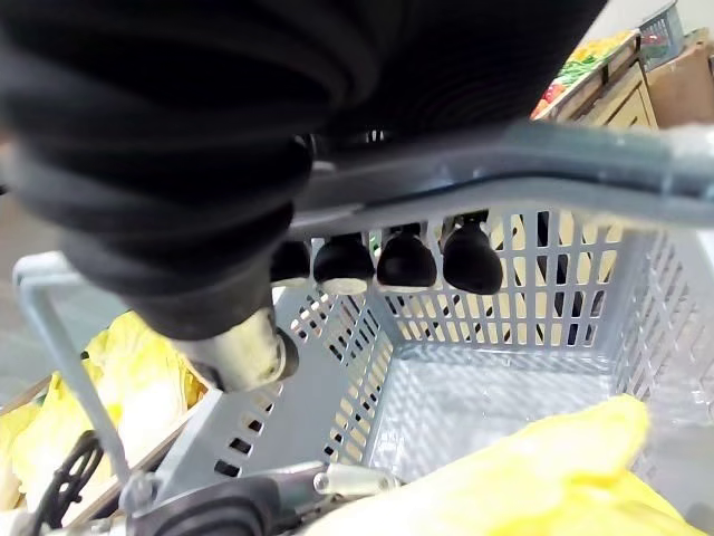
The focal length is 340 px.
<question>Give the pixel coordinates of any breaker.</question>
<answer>Not found</answer>
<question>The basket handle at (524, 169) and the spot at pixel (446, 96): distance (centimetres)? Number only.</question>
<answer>2.1</answer>
